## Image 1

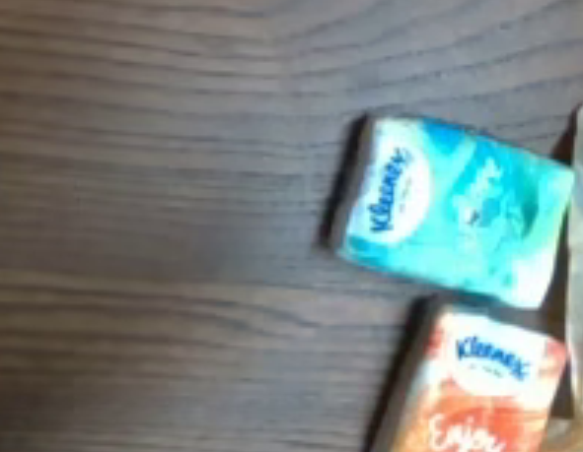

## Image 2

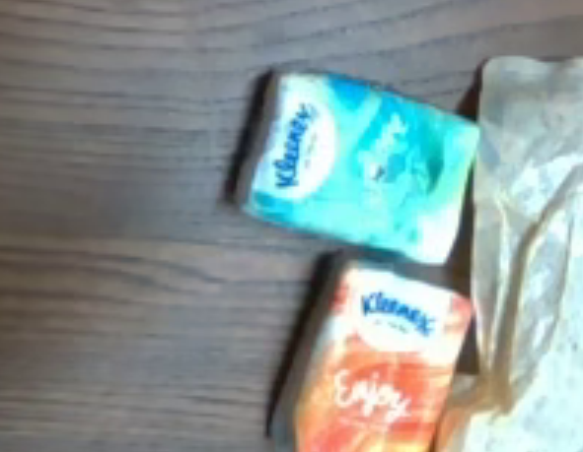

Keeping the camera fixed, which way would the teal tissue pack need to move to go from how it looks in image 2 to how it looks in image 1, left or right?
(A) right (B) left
A
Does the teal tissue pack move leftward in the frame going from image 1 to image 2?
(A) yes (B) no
A
